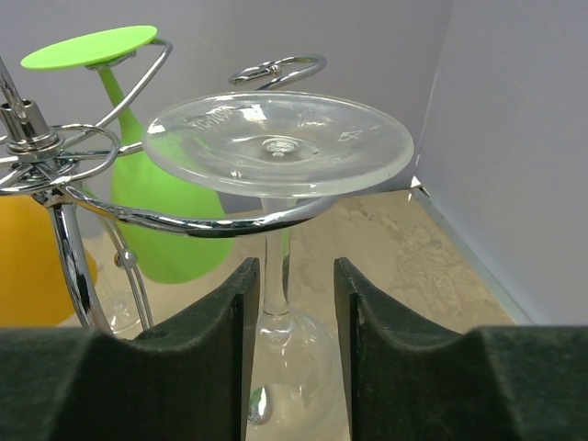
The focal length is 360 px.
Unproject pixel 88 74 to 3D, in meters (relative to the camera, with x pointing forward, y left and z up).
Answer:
(0.491, 0.292, 0.208)

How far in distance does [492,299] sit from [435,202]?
233 millimetres

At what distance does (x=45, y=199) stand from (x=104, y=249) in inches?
18.56

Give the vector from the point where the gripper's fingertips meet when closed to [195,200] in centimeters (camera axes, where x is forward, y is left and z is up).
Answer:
(11.4, 7.6, 3.4)

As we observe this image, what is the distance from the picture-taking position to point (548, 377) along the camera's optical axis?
0.104ft

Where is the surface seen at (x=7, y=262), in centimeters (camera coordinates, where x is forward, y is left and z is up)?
(21.2, 17.4, -2.2)

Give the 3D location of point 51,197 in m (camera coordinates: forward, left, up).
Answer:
(0.143, 0.100, 0.011)

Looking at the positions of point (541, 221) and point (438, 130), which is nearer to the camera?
point (541, 221)

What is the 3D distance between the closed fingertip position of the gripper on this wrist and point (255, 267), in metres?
0.023

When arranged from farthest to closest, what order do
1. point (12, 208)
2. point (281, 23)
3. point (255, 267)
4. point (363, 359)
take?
1. point (281, 23)
2. point (12, 208)
3. point (255, 267)
4. point (363, 359)

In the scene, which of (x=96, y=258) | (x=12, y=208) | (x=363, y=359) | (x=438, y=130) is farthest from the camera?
(x=438, y=130)

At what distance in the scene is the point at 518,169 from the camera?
0.468 m

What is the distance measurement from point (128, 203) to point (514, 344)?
25.4 cm

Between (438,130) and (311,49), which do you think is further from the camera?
(438,130)

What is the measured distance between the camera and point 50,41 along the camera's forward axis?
1.508ft

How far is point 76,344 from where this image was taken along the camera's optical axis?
0.112 feet

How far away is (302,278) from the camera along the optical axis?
0.516 m

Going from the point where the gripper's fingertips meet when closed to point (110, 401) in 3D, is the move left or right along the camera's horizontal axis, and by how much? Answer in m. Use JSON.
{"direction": "left", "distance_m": 0.020}

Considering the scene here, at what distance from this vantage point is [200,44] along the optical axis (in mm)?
501

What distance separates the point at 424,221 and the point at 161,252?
1.551 feet

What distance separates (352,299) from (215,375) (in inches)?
1.69

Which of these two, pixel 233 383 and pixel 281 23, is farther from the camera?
pixel 281 23

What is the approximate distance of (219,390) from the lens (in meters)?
0.073

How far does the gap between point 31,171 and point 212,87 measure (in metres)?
0.445

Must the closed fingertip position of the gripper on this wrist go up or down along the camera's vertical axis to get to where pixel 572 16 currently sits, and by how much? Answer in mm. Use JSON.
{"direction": "up", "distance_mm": 233}

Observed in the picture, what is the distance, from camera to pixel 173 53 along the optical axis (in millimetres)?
499

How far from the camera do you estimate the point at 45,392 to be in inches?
1.23
